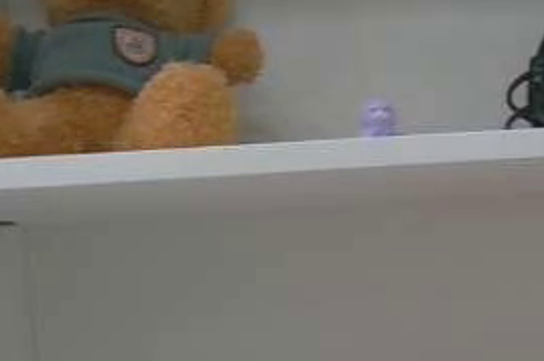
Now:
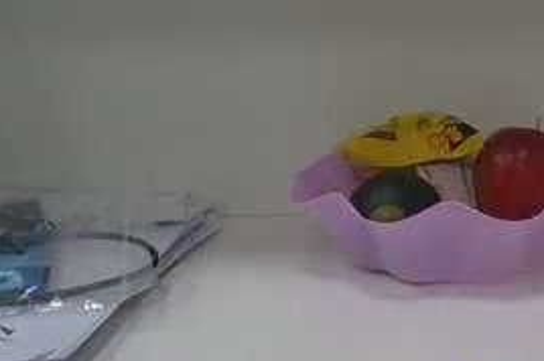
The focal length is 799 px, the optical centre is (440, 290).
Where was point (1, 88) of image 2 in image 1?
out of view
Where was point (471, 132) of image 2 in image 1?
out of view
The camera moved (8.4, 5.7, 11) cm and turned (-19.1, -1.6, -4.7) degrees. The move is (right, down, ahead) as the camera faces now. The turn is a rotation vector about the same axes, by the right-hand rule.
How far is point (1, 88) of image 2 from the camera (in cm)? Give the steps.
Match in image 1: out of view, so can't triangulate
Estimated depth ~ 60.9 cm
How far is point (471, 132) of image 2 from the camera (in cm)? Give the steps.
Match in image 1: out of view, so can't triangulate
Estimated depth ~ 54.1 cm
